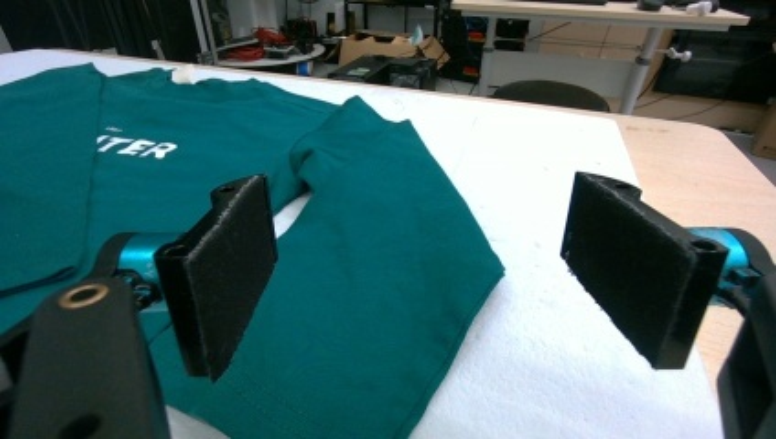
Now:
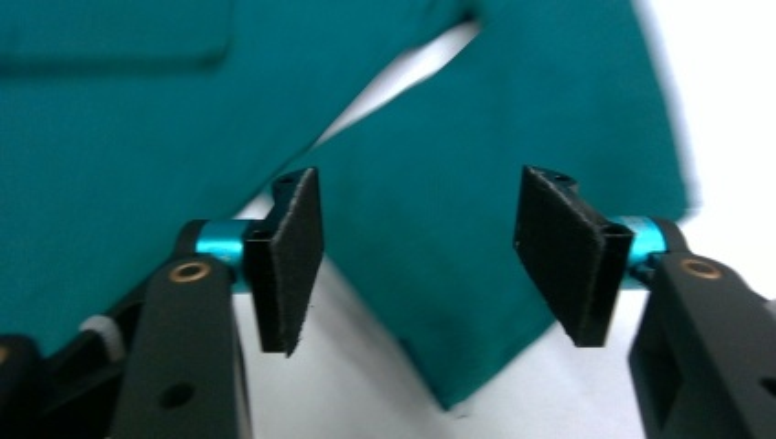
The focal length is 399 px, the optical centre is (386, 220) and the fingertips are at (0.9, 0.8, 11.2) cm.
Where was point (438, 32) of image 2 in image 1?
[280, 203]
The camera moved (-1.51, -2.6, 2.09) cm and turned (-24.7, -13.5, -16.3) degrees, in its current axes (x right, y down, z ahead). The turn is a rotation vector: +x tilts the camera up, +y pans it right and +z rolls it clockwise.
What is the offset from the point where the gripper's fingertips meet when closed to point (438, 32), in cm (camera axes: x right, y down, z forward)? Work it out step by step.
Match in image 1: (280, 203)
Lens distortion: small, but the point shifts too little to triangulate reliably
Estimated depth: about 20.1 cm
Right of the camera = (x - centre x) * depth / focal length = (438 - 386) * 20.1 / 399 = 2.6 cm
Down from the camera = (y - centre y) * depth / focal length = (32 - 220) * 20.1 / 399 = -9.5 cm
From the fingertips = (right, down, depth) - fingertips = (2.6, -9.5, 20.1) - (0.9, 0.8, 11.2) = (1.7, -10.3, 8.9) cm
Between the fingers? no
